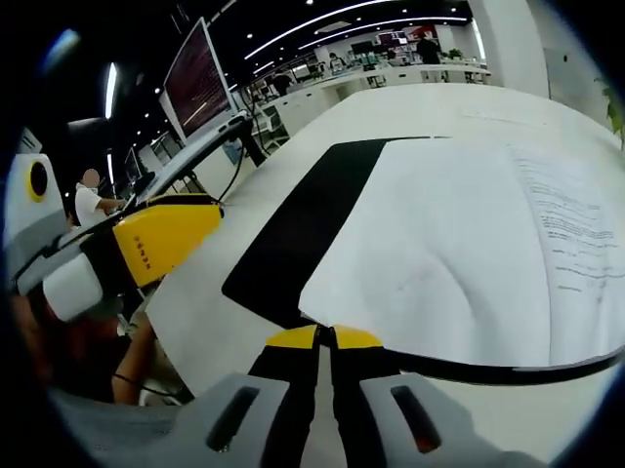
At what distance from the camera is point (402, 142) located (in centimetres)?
27.9

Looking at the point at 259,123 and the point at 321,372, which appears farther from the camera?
the point at 259,123

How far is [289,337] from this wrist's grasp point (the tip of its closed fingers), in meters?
0.04

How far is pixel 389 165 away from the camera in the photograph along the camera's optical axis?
247 mm

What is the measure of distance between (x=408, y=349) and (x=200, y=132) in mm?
570

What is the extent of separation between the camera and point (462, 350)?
0.277ft

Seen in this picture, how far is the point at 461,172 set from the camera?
0.18 meters

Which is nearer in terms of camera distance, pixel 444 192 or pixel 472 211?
pixel 472 211

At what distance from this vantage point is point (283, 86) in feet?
11.85

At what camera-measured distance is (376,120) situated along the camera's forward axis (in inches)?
15.69

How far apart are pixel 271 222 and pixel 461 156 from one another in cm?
25.9

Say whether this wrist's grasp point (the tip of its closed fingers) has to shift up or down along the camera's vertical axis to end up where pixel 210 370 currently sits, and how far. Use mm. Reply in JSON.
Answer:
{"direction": "down", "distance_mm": 58}

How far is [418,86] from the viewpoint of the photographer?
24.37 inches

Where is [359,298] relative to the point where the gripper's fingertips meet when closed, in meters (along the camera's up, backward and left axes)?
(0.019, -0.014, -0.024)

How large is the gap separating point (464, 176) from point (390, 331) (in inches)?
7.04

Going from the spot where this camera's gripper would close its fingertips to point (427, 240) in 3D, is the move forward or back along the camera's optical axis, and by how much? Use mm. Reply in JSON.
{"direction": "forward", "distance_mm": 23}

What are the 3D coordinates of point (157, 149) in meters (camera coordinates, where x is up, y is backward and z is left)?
(2.404, -3.858, 4.392)

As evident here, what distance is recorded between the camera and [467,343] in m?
0.09

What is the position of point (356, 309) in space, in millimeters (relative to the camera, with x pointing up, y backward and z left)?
(-49, -135, -25)

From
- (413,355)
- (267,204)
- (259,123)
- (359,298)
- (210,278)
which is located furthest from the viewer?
(259,123)

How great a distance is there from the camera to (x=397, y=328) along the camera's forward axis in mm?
114

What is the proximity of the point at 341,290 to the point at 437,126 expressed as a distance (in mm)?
343

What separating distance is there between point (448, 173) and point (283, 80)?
16.397 ft

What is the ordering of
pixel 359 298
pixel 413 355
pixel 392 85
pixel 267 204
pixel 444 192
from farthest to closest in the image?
pixel 392 85
pixel 267 204
pixel 444 192
pixel 359 298
pixel 413 355

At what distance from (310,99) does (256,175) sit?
2238mm

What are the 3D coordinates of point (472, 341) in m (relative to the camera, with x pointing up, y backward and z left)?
(-0.060, -0.085, -0.088)

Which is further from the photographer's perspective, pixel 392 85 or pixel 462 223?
pixel 392 85
